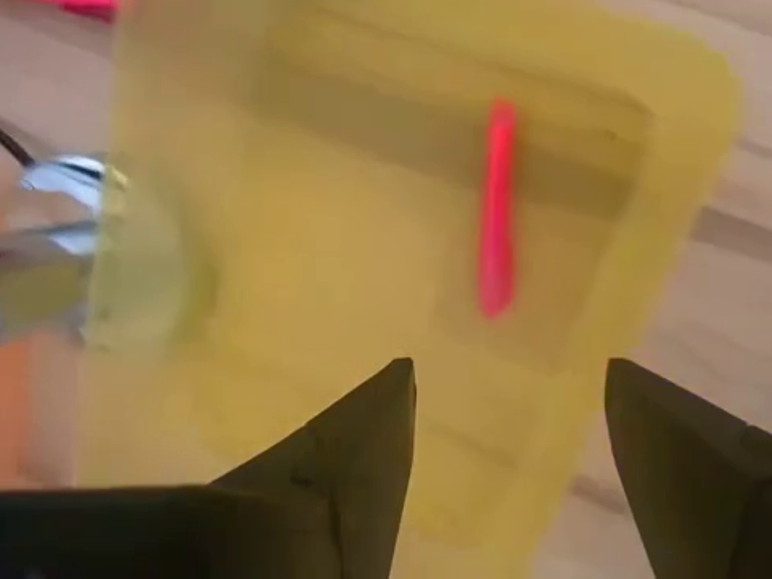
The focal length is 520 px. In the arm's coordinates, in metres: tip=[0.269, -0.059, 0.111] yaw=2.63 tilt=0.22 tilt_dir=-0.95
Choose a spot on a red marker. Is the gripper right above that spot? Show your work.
Red marker: pixel (496, 240)
Spot straight below the gripper: (544, 263)
Offset right in the picture ≈ -0.021 m
Offset up in the picture ≈ 0.010 m
Picture right, in the arm's axes = (cos(yaw), sin(yaw)) = (cos(2.63), sin(2.63)) = (-0.872, 0.490)
Picture up, in the arm's axes = (-sin(yaw), cos(yaw)) = (-0.490, -0.872)
Move = offset right × picture right + offset up × picture up = -0.021 × (-0.872, 0.490) + 0.010 × (-0.490, -0.872) = (0.013, -0.019) m
New position = tip + move = (0.269, -0.059) + (0.013, -0.019) = (0.282, -0.078) m
Length of the move = √(0.013² + (-0.019)²) = 0.023 m
Lined up (within 0.02 m)? 0.023 ≥ 0.02, so no
